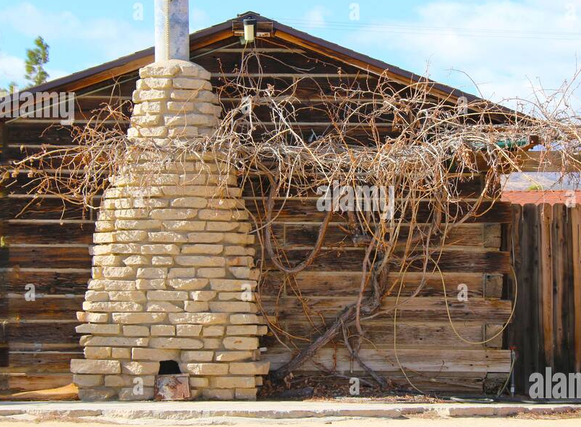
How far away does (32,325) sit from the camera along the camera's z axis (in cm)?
1186

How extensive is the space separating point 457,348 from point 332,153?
9.06ft

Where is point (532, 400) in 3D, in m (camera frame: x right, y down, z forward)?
(2.84, 2.20, 11.23)

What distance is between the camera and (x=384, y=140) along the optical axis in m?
11.8

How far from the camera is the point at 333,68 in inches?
476

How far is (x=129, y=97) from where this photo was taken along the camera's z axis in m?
12.1

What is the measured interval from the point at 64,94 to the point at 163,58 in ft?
4.67

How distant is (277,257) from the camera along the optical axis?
11.6m

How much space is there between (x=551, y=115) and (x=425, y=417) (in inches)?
147

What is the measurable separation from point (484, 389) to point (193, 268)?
146 inches

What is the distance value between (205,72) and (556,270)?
480cm

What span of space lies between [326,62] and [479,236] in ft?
9.40

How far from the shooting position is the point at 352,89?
1188 centimetres

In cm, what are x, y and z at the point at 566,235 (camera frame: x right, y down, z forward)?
(333, 27, 1157)

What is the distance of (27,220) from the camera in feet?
39.2

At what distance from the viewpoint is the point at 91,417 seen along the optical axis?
10165 mm

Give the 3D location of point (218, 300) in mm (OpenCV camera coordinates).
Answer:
(-799, 966, 10818)

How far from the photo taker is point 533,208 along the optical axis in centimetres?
1162
